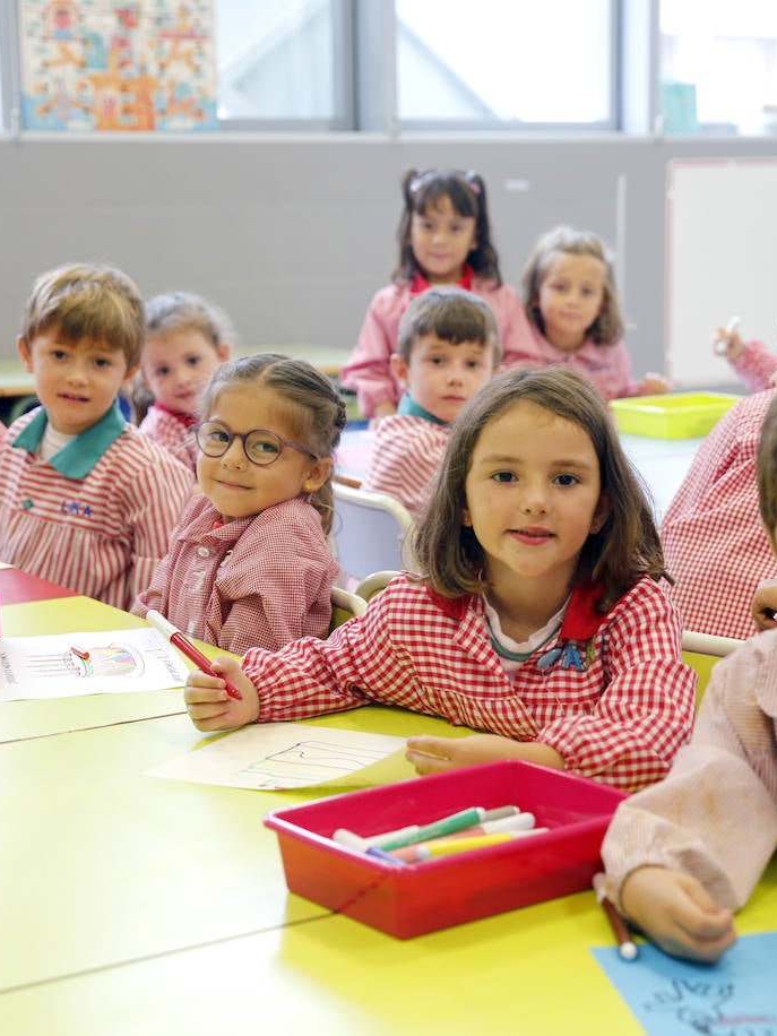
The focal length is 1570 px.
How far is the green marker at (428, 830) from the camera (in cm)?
132.6
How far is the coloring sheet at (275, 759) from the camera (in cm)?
167.5
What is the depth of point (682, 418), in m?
4.195
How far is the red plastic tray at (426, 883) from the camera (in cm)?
128.9
